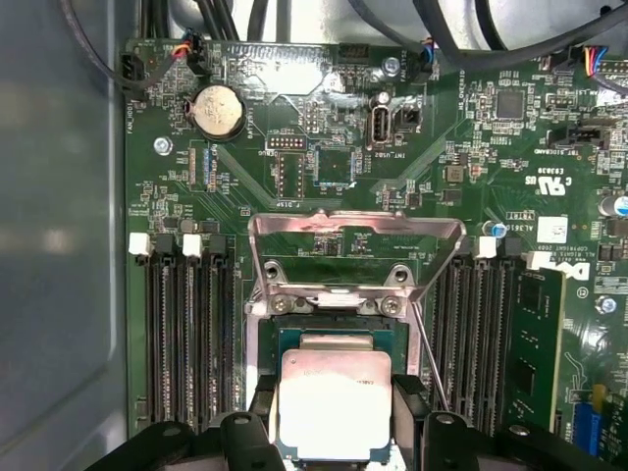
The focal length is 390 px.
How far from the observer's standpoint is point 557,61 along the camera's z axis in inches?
6.36

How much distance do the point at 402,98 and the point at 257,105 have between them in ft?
0.201

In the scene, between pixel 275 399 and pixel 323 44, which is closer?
pixel 275 399

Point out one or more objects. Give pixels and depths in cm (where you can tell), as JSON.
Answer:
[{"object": "open socket", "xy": [334, 293], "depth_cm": 16.4}, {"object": "cpu", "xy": [334, 402], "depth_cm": 14.8}, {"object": "thin lever wire", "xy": [432, 363]}]

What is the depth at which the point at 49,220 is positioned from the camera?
120 mm

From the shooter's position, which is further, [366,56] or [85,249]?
[366,56]

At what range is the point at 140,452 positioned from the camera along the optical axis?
3.72 inches

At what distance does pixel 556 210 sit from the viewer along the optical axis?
16.9 centimetres

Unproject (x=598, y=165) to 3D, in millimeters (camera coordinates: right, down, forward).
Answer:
(125, -33, 167)

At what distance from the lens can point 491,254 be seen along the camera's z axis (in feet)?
0.497

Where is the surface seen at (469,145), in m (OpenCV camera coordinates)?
(0.067, -0.041, 0.166)

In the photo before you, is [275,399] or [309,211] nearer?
[275,399]

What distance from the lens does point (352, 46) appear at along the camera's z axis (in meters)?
0.161

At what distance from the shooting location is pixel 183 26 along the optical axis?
0.175 metres

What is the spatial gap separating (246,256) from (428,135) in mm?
93

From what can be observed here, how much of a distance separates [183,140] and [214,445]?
117 mm

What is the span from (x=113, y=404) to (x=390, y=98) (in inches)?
6.75

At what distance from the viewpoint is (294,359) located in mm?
149
